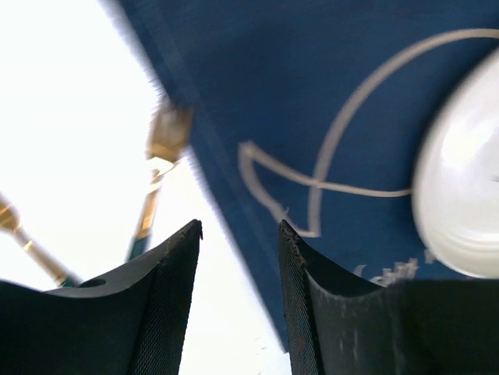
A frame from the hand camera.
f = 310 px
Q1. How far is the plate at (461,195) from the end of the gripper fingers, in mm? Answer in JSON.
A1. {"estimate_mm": 193}

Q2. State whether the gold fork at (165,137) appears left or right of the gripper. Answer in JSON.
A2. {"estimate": "left"}

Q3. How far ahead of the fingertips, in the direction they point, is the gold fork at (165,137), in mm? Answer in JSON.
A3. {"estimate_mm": 78}

